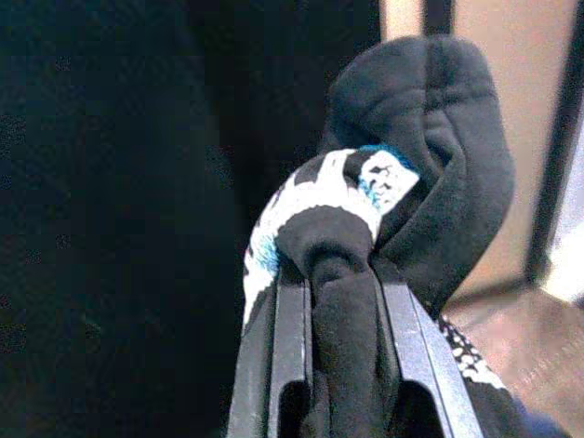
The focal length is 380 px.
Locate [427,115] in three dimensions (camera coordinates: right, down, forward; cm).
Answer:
(4.0, -3.1, 11.2)

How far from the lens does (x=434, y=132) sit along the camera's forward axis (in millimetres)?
110

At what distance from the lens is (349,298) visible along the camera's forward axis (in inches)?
3.06

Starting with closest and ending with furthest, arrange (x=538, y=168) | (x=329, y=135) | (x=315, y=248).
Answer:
(x=315, y=248) → (x=329, y=135) → (x=538, y=168)

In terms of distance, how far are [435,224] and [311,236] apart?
0.039m

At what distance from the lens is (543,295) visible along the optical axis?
0.983m

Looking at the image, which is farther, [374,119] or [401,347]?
[374,119]

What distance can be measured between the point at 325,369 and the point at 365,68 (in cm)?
9.0

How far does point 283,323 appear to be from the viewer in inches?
3.00

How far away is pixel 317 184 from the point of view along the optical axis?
0.350 ft

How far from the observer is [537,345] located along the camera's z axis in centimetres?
89.7

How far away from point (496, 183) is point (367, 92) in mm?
47

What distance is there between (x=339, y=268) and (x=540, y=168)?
0.968m

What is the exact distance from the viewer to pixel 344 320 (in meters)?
0.076

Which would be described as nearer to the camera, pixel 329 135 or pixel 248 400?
pixel 248 400

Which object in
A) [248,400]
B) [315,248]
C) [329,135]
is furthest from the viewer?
[329,135]

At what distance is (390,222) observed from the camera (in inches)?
4.20

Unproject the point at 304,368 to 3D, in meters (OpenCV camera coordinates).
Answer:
(0.002, 0.027, 0.068)

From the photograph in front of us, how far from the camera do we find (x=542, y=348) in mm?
895

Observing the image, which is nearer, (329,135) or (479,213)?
(479,213)

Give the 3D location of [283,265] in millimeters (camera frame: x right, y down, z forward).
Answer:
(-2, 12, 95)

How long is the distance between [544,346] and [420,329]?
3.429 feet
